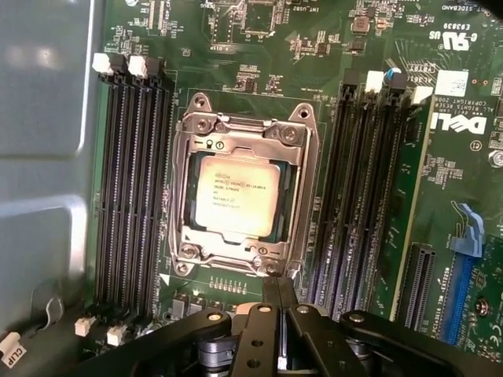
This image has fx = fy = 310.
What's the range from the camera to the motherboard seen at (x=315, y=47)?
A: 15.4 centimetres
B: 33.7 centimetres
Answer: A
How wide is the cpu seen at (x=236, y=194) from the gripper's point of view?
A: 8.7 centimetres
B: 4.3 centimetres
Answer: B
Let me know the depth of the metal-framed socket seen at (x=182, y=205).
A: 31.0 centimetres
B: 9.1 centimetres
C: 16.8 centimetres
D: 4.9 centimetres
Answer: C
